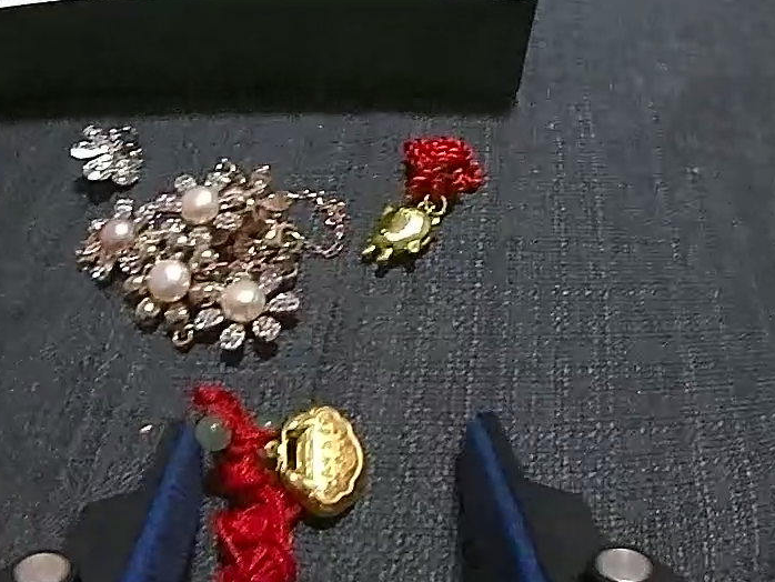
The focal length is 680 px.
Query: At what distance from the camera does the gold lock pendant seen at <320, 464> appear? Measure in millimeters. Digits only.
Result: 119
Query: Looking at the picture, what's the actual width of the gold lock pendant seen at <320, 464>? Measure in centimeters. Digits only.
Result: 1.6
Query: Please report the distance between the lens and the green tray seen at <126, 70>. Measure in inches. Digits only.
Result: 7.6
